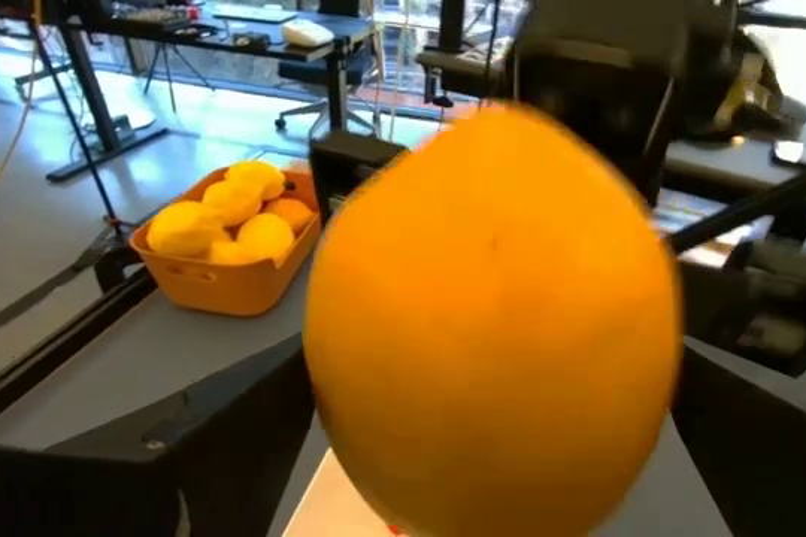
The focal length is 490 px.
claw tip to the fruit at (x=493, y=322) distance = 4.2 cm
